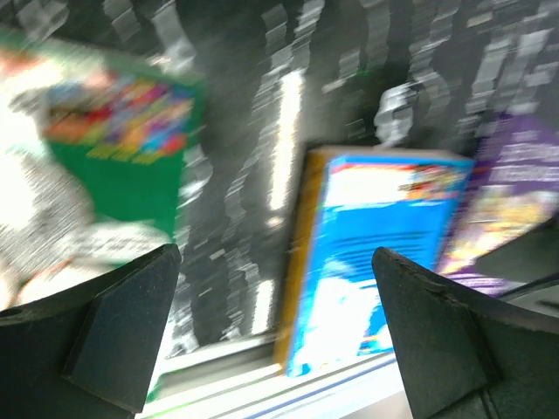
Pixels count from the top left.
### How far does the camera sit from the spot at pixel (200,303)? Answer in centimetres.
Approx. 23.7 cm.

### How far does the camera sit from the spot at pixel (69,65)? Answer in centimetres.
Approx. 13.8 cm.

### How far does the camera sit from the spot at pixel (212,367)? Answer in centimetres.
Approx. 27.2 cm.

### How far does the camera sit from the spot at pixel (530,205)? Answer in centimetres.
Approx. 35.9 cm.

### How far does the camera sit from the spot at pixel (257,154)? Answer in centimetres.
Approx. 21.0 cm.

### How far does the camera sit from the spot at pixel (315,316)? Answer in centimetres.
Approx. 27.0 cm.

